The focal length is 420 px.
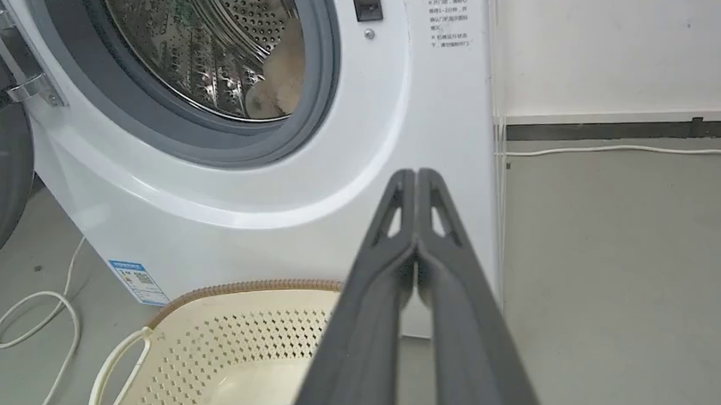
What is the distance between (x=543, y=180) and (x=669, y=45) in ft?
1.15

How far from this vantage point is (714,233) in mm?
639

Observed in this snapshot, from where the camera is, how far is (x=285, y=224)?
0.52m

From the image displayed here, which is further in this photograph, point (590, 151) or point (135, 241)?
point (590, 151)

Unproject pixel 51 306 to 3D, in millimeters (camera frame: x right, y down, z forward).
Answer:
(-596, 198, 878)

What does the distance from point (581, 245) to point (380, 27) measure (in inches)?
21.72

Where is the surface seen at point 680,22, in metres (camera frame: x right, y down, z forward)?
(0.585, -0.328, 0.676)

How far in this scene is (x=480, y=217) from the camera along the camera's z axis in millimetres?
419

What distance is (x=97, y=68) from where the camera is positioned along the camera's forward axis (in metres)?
0.49

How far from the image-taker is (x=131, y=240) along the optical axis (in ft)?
2.13

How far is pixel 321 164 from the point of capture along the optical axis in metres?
0.46

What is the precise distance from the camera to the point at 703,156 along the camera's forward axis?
30.10 inches

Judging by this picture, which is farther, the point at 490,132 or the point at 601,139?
the point at 601,139

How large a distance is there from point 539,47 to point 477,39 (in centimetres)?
58.9

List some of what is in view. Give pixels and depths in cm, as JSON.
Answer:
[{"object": "door seal", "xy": [320, 50], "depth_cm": 37.0}]

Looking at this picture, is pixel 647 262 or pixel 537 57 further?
pixel 537 57

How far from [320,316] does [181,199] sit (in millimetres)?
239

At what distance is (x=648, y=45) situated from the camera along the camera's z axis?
71.9cm
